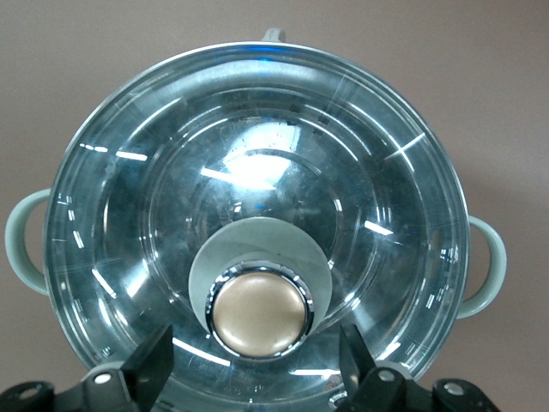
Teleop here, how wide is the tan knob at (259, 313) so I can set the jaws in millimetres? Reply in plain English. The tan knob at (259, 313): about 39 millimeters.
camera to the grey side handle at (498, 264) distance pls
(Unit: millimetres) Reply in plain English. About 213 millimeters.
